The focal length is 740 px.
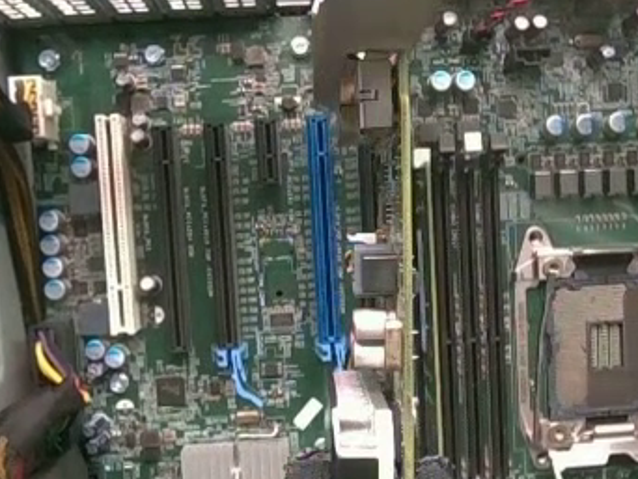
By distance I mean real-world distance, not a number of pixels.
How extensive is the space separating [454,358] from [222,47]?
0.16m

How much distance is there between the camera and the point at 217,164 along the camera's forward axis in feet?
0.96

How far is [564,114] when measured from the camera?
304mm

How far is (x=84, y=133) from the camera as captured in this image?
0.30m

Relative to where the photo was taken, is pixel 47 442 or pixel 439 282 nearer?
pixel 47 442

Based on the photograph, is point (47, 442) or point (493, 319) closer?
point (47, 442)

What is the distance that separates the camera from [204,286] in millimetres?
301

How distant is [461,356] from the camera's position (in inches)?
11.89

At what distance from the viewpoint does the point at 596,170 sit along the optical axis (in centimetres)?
29.8

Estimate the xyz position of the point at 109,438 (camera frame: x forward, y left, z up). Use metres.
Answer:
(0.301, 0.087, -0.083)

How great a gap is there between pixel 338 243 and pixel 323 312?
0.03 m

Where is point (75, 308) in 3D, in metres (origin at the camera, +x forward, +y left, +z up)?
(0.298, 0.099, -0.028)

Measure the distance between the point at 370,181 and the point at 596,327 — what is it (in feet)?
0.37

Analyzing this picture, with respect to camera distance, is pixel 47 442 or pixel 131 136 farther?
pixel 131 136

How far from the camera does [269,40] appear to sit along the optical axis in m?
0.30

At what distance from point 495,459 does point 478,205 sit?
10.6 centimetres

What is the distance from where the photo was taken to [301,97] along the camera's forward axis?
300mm
